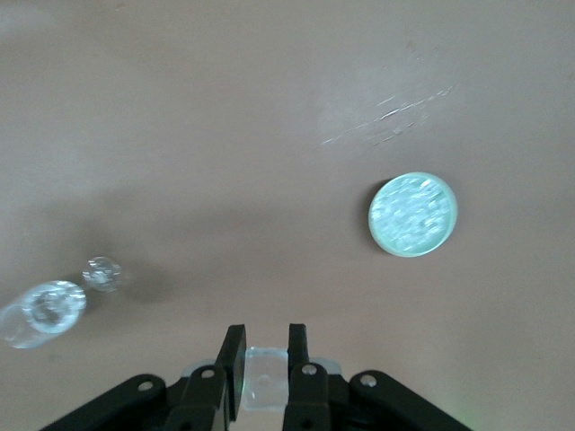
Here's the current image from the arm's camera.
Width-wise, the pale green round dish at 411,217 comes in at 13.9 cm.
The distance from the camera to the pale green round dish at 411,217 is 57.3 cm.
